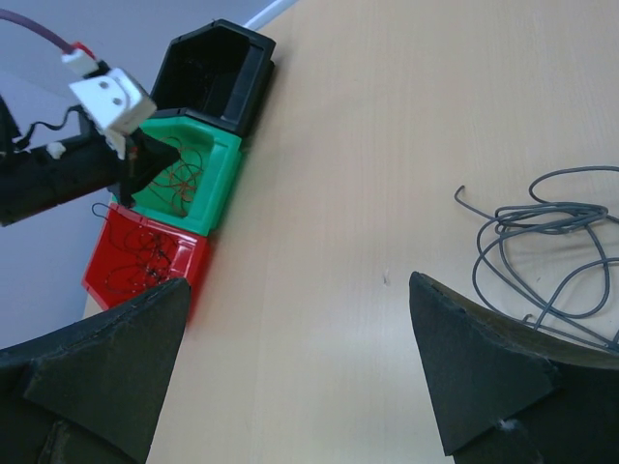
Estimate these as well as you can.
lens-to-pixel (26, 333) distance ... 67.6 cm
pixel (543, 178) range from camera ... 23.0 cm
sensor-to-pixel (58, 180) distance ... 34.4 cm
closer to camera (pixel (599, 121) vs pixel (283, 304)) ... pixel (599, 121)
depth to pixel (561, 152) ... 22.7 cm
